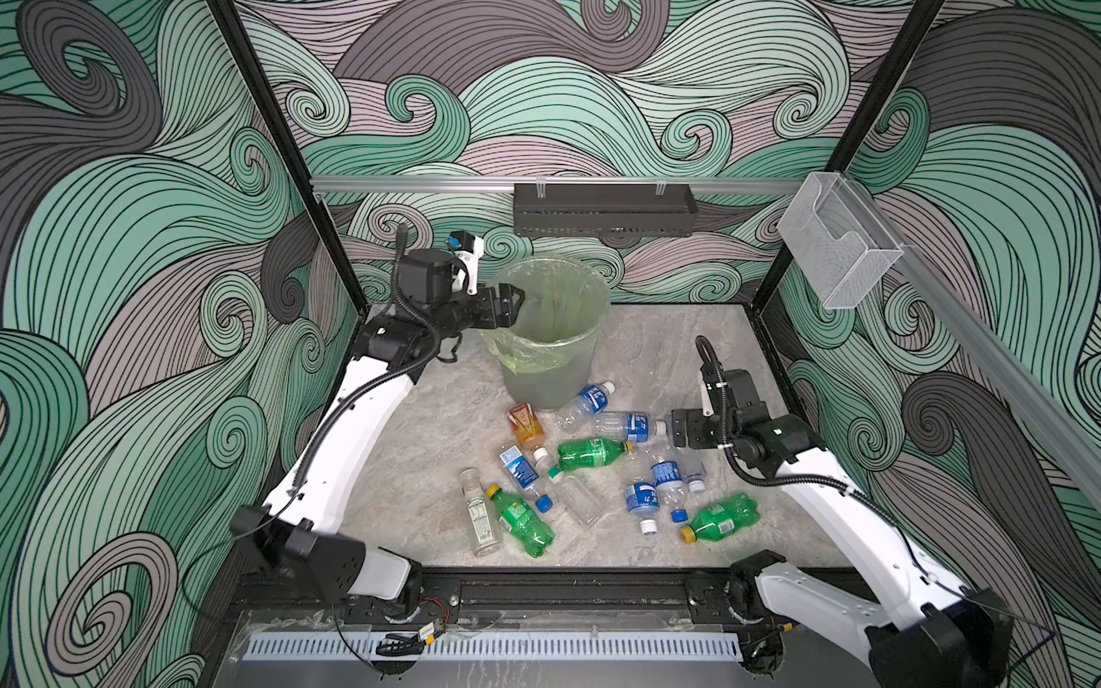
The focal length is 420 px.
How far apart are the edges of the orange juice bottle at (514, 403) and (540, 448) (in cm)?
11.4
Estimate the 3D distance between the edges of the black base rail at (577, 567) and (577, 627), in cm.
9.2
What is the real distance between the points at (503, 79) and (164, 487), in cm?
90.3
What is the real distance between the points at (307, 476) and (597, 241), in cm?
89.8
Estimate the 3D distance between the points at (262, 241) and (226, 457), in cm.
42.2
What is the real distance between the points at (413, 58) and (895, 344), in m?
1.074
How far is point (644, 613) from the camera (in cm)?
73.7
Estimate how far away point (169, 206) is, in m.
0.632
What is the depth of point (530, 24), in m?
0.741
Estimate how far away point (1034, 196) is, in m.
0.575
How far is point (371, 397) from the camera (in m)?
0.452
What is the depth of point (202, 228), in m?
0.692
